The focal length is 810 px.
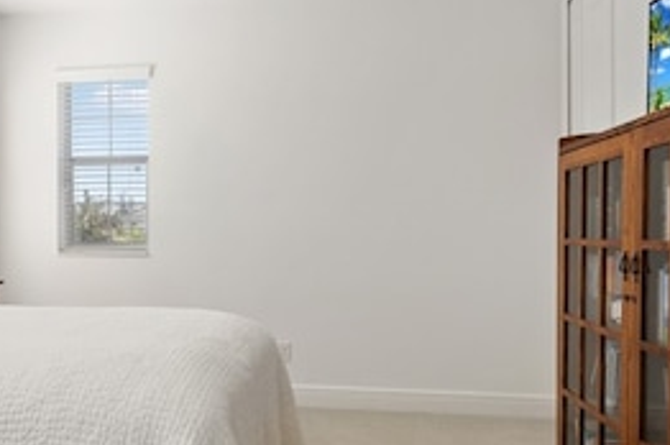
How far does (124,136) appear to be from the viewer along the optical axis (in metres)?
5.30

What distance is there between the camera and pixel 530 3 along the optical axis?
5.17 meters

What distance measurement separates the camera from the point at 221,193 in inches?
205

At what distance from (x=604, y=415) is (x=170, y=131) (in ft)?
10.9

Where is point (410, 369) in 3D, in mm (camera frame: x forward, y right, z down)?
(5092, 431, 906)

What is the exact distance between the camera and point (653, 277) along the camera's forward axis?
244 centimetres

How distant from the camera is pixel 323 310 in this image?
514 cm

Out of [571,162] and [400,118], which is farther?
[400,118]

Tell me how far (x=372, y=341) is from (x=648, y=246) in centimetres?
280

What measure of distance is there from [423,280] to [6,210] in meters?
2.78

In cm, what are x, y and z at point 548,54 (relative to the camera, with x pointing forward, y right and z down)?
(515, 117, -94)

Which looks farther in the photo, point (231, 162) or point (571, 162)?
point (231, 162)

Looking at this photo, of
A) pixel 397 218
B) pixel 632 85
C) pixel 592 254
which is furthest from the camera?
pixel 397 218

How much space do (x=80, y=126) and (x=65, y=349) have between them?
140 inches

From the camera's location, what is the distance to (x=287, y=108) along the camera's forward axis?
17.0 feet

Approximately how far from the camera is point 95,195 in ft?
17.4

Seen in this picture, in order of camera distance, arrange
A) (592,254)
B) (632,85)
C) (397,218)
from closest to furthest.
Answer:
(592,254)
(632,85)
(397,218)

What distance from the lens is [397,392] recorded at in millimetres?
5062

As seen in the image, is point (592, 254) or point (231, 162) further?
point (231, 162)

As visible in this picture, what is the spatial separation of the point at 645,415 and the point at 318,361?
9.28ft

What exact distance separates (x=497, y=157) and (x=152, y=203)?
213 centimetres

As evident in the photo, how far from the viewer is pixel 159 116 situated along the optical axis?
525 centimetres

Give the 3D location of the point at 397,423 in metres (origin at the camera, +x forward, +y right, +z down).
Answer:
(4.69, 0.33, 1.15)
